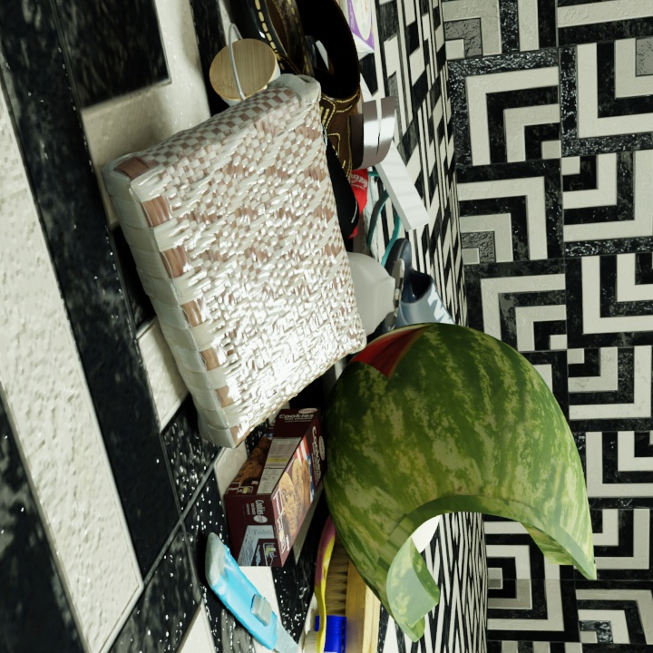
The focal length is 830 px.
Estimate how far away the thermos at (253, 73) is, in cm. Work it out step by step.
Edge pixels: (217, 54), (357, 217)
Physical span across the view ≈ 15.3 cm
Span in the image = √((357 − 217)² + (217 − 54)²) = 215 px
Depth = focal length × physical span ÷ span in the image = 830 × 15.3 ÷ 215 = 59.1 cm
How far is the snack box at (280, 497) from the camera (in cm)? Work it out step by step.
Edge pixels: (307, 408), (242, 566)
Physical span across the view ≈ 12.2 cm
Span in the image = √((307 − 242)² + (566 − 408)²) = 171 px
Depth = focal length × physical span ÷ span in the image = 830 × 12.2 ÷ 171 = 59.2 cm
